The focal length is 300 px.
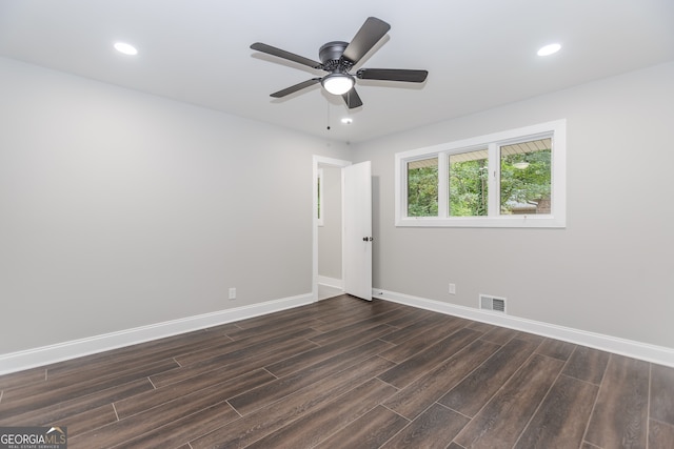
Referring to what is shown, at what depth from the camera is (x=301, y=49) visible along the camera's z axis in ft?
7.90

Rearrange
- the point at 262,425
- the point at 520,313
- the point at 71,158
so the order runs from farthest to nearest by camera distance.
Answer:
the point at 520,313
the point at 71,158
the point at 262,425

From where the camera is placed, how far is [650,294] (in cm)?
270

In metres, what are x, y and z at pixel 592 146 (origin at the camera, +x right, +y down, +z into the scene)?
(2.54, -0.78, 2.98)

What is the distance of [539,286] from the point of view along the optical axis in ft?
10.8

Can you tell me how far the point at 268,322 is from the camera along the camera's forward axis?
12.3 feet

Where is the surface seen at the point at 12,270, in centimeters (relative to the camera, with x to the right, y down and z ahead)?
(-275, 39, 253)

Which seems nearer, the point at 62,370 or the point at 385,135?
the point at 62,370

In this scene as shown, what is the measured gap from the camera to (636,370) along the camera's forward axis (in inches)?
98.3

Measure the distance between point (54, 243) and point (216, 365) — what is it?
184 cm

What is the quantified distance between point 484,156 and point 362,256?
2.27m

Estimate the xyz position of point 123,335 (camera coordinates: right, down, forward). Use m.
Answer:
(-2.16, 1.13, 3.03)

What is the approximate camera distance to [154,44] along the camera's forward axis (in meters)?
2.33

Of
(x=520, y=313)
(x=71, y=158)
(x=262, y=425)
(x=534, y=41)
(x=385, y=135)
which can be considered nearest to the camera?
(x=262, y=425)

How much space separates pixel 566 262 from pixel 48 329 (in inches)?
198

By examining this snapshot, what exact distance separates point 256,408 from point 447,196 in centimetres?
346

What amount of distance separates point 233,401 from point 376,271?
321 cm

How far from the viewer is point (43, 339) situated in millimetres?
2643

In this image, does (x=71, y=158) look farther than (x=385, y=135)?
No

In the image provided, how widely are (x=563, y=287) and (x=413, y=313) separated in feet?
5.67

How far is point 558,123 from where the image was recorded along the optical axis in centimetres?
317

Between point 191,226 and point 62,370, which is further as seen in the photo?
point 191,226

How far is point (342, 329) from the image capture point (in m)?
3.51
